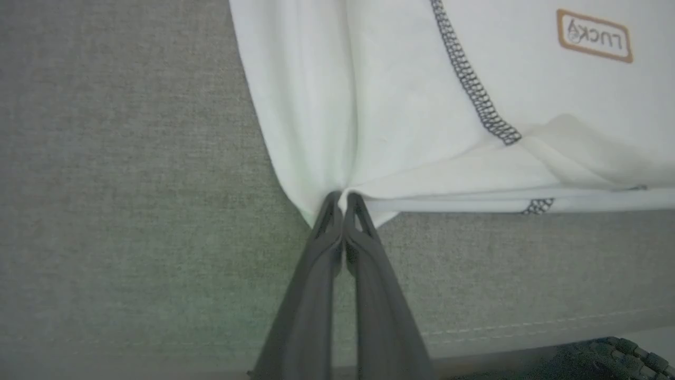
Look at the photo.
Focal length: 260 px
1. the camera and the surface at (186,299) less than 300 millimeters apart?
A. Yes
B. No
A.
